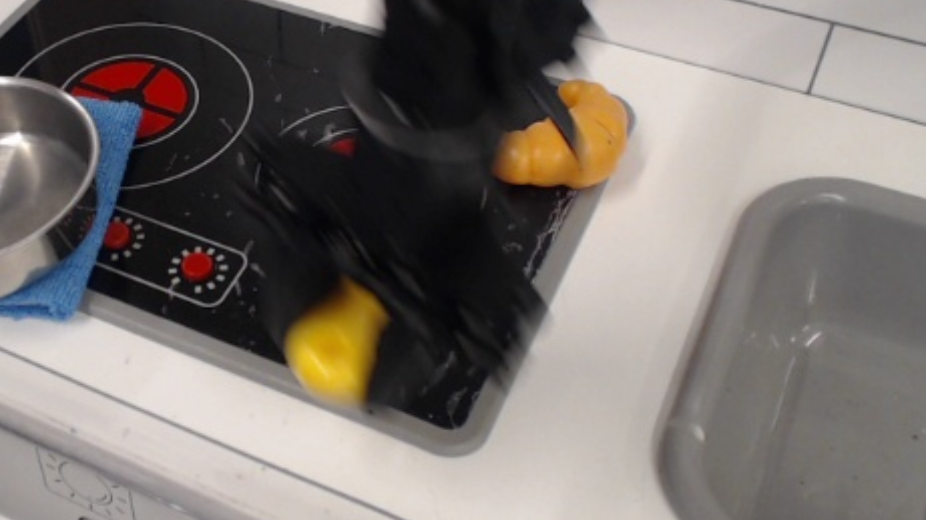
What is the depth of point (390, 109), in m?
0.311
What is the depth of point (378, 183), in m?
0.333
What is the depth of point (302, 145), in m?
0.366
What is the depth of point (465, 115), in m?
0.314
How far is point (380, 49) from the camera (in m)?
0.311
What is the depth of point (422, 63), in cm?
30.3
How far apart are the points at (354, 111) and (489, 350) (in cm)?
8.1
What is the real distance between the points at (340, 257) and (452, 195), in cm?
4.3
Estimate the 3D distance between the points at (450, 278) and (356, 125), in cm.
4.9
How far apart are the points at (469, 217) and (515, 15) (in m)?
0.086
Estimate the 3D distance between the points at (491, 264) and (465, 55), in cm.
7.2
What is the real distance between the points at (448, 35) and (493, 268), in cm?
7.8
